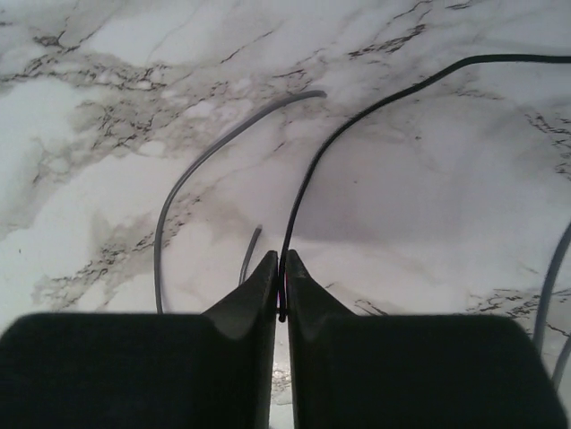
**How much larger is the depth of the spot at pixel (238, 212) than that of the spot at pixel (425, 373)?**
13.6 centimetres

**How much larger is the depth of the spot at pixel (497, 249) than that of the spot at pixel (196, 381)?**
11.6 centimetres

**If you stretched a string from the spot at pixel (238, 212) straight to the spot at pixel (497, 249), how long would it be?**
11.5 centimetres

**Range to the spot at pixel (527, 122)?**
13.6 centimetres

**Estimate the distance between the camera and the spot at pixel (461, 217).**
14.7 centimetres

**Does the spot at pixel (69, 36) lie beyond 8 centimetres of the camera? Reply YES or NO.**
YES

